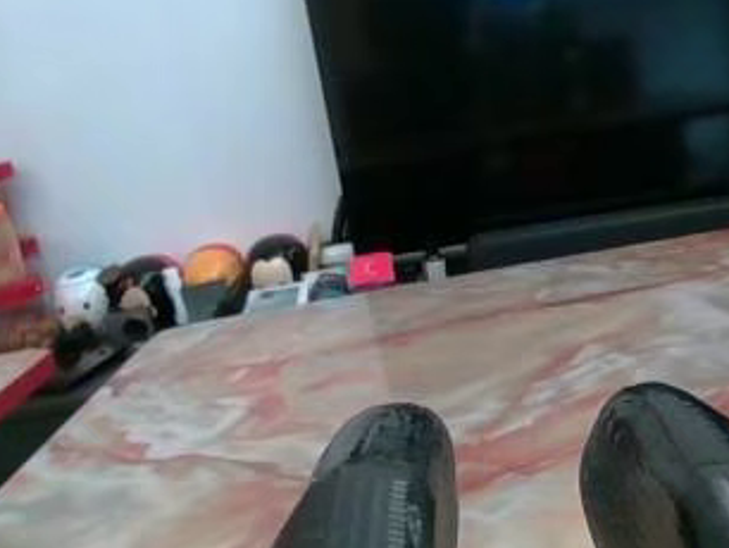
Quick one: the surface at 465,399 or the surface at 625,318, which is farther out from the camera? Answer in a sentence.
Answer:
Of the surface at 625,318 and the surface at 465,399, the one with the larger depth is the surface at 625,318.
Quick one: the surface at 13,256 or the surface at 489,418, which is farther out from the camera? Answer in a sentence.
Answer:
Of the surface at 489,418 and the surface at 13,256, the one with the larger depth is the surface at 13,256.
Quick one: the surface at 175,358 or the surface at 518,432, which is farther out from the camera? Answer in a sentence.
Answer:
Of the surface at 518,432 and the surface at 175,358, the one with the larger depth is the surface at 175,358.
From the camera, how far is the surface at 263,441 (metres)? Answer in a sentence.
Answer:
Along the camera's viewing axis, the surface at 263,441 is 0.551 metres out.
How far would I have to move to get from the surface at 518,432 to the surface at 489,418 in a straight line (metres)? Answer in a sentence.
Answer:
The distance from the surface at 518,432 to the surface at 489,418 is 0.029 metres.
